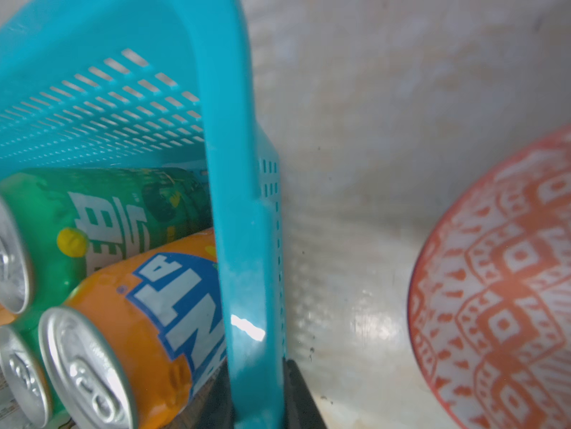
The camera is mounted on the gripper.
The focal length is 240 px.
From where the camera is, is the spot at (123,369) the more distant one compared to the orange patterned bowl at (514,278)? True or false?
False.
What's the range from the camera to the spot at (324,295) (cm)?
I'd say 16.3 cm.
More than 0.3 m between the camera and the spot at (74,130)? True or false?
False.
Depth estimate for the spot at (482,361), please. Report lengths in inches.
It's 4.5 in away.
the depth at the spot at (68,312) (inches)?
Estimated at 2.8 in.
